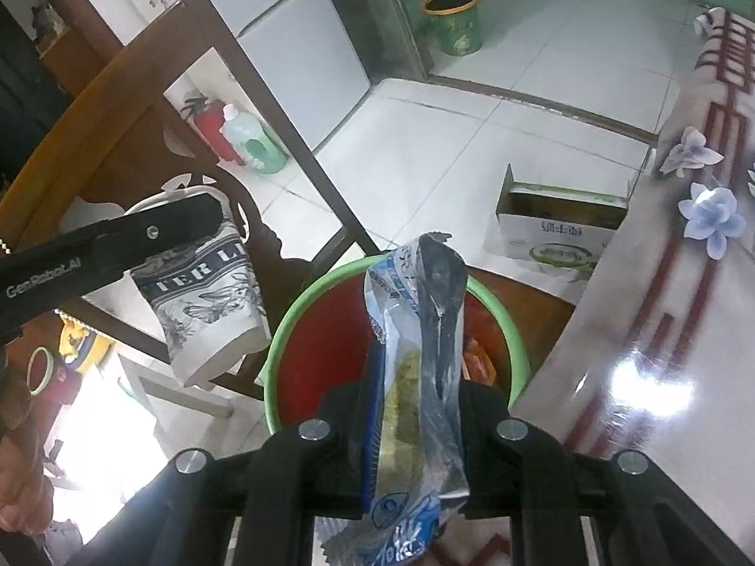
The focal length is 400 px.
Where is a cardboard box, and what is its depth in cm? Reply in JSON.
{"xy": [549, 226], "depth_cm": 89.9}
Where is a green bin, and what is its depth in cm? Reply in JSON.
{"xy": [453, 13], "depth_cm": 143.9}
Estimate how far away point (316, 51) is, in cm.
136.5
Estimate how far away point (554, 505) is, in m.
0.06
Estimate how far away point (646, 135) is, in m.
1.15
